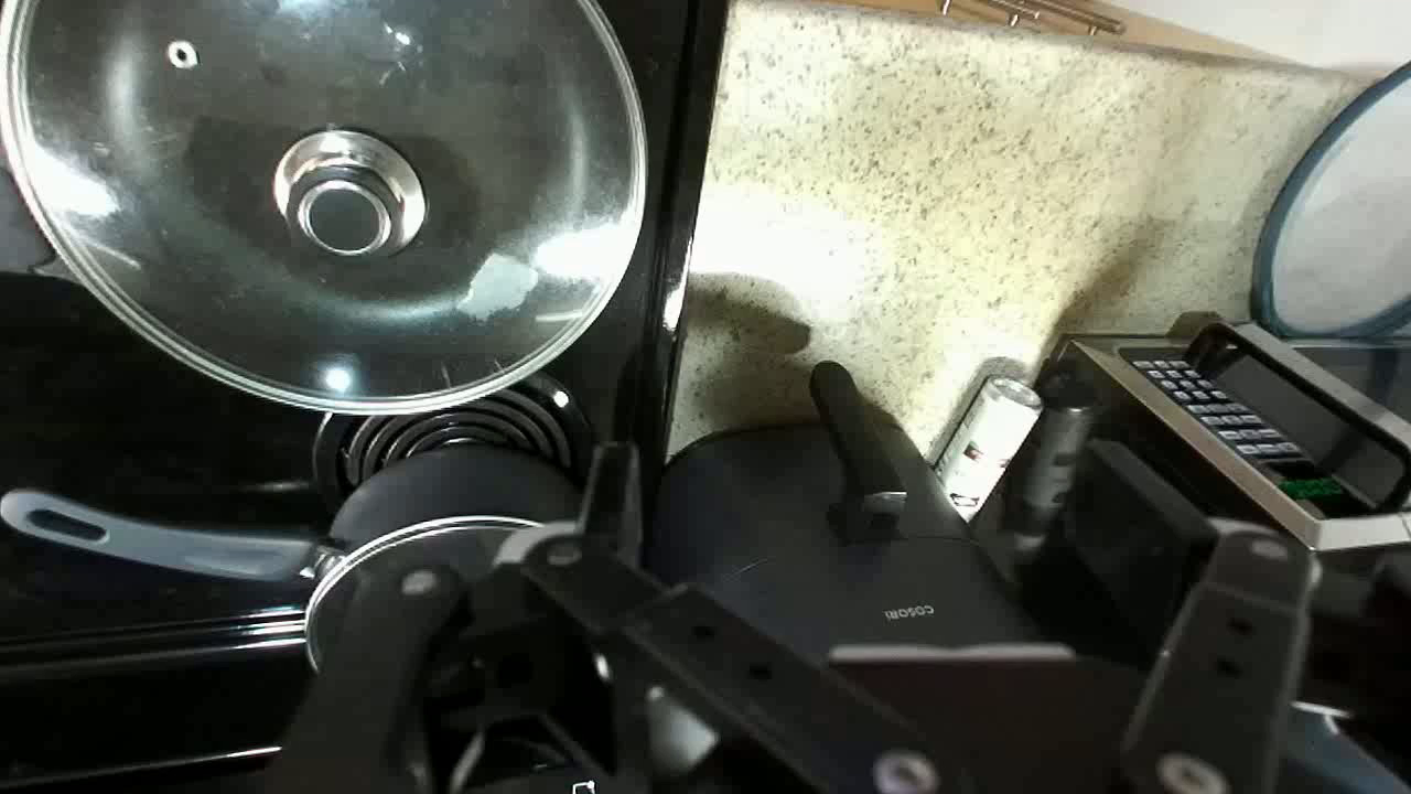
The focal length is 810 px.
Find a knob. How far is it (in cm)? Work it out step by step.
Position in the image: (349, 196)
Endpoints: (350, 131), (350, 256)
Size in pixels = 256 - 131 = 125 px
Actual size ~ 5.8 cm
Depth = focal length * actual size / size in pixels = 810 * 5.8 / 125 = 37.6 cm
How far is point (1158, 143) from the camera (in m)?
0.633
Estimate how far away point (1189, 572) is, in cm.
12.5
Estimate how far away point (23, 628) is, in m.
0.571
